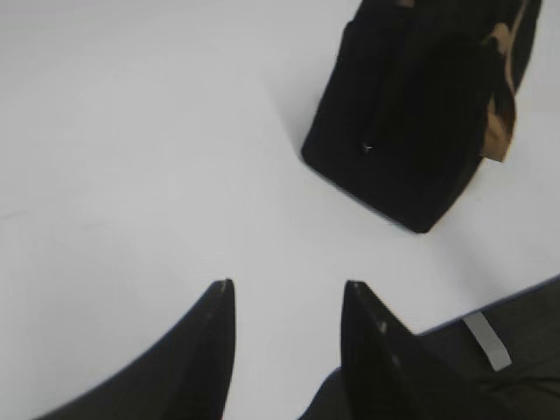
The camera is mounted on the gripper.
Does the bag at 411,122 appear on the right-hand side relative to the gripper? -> yes
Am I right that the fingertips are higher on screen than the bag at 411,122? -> no
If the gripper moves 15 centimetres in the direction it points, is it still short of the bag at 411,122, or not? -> yes
